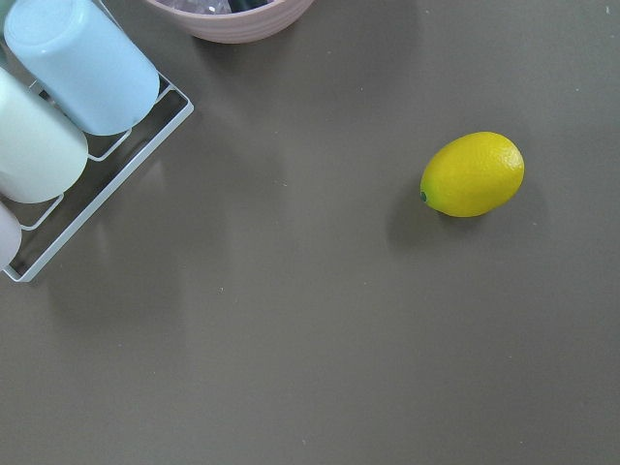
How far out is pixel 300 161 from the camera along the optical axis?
422 millimetres

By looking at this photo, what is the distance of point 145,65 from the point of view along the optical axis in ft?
1.090

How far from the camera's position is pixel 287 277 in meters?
0.406

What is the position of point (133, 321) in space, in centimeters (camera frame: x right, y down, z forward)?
(-15.9, 7.7, 40.5)

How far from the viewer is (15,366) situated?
403 millimetres

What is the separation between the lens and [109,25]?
30.0 centimetres

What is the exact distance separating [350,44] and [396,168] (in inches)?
5.19

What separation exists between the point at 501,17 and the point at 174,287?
403 millimetres

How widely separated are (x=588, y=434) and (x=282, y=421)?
25.9cm

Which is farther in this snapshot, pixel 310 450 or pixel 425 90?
pixel 425 90

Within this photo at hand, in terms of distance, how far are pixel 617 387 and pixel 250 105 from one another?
0.412 m

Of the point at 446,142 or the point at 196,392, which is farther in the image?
the point at 446,142

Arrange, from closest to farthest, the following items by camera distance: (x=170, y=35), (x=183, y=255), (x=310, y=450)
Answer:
(x=310, y=450)
(x=183, y=255)
(x=170, y=35)

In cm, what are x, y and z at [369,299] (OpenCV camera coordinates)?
(5.3, 5.8, 40.1)

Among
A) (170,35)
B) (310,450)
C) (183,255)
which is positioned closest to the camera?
(310,450)

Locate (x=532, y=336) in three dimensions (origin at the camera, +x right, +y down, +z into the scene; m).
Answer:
(0.193, 0.088, 0.392)

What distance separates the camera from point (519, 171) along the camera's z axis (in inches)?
13.97

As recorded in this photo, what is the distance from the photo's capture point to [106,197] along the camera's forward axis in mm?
419

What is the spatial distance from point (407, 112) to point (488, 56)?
9.7 centimetres

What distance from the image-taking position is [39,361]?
1.322ft

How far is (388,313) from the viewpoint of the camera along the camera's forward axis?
39.8cm

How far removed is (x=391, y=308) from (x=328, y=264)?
2.66 inches

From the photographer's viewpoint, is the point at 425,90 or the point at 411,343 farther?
the point at 425,90
